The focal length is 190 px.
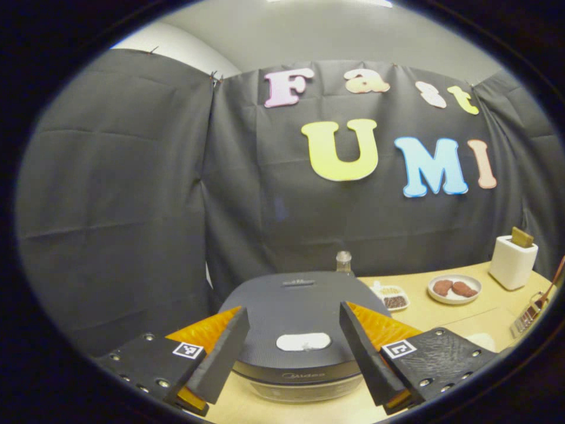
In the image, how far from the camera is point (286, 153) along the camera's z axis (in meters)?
0.83

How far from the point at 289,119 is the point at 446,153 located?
825 millimetres

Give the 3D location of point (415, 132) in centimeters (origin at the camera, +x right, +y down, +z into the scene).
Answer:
(64.2, -45.1, 67.1)

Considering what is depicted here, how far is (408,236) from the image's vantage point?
2.263 feet

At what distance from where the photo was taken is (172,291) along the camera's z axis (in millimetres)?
668

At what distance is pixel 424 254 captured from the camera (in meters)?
0.66

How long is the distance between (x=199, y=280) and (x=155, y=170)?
63.2cm

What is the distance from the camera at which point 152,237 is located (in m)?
0.64

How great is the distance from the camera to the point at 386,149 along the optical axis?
71.7cm

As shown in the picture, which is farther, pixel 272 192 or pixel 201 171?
pixel 201 171

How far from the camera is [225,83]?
971 millimetres

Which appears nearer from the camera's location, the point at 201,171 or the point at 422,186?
the point at 422,186

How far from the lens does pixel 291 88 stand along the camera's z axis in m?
0.85

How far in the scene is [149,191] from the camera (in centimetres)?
65.8

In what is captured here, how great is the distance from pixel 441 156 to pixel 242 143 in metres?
1.01

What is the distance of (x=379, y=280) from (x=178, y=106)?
135.2cm

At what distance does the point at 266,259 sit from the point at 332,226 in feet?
1.15

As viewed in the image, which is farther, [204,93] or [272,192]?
[204,93]

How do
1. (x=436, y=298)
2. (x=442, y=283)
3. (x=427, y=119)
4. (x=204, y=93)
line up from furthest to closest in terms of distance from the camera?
(x=204, y=93), (x=427, y=119), (x=442, y=283), (x=436, y=298)

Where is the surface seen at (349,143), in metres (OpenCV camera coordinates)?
(0.298, -0.352, 0.761)

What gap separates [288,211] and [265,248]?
225mm

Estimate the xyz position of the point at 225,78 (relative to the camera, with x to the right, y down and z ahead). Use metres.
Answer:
(-0.432, -1.075, 0.969)

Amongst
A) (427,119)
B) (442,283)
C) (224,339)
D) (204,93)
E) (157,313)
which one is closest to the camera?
(224,339)
